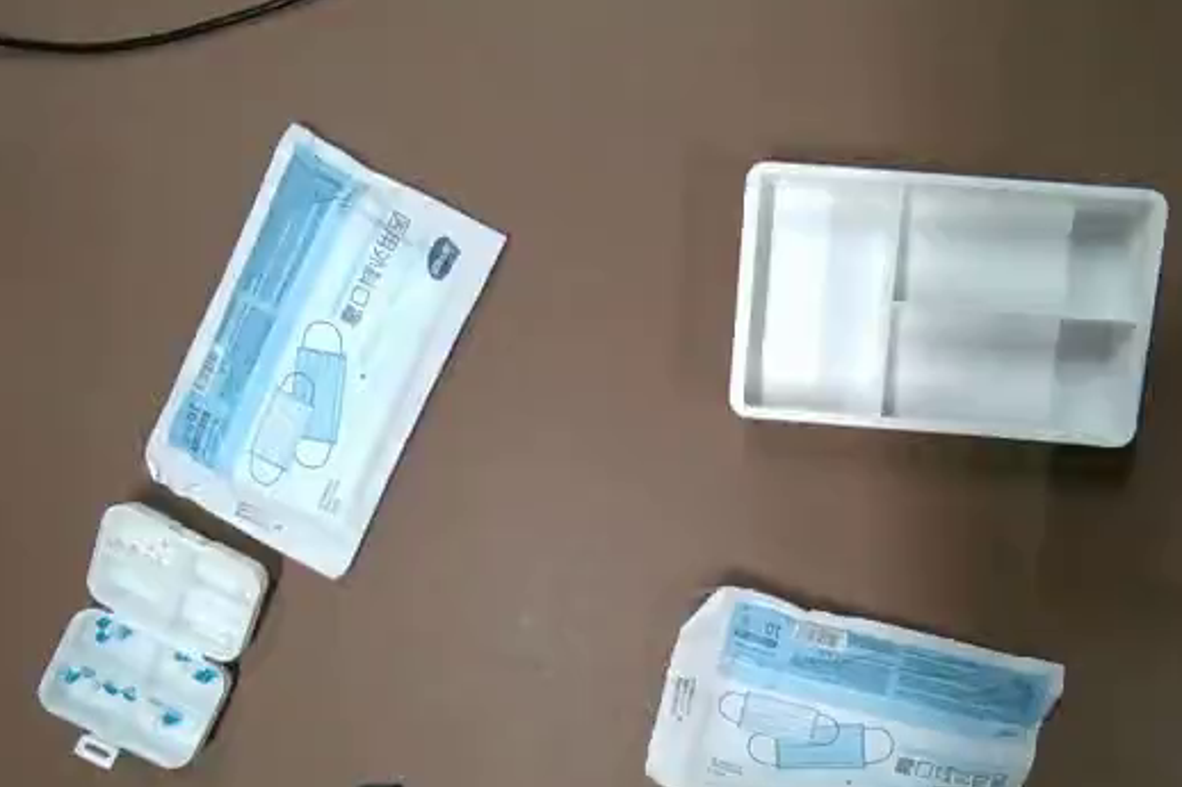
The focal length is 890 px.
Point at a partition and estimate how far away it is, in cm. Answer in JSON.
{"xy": [950, 306], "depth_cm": 53.3}
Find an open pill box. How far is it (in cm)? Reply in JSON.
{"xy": [151, 642], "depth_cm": 58.7}
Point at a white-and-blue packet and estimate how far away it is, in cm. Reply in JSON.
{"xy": [329, 343], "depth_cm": 55.3}
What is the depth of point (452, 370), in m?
0.558
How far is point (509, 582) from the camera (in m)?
0.575
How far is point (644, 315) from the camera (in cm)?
54.7
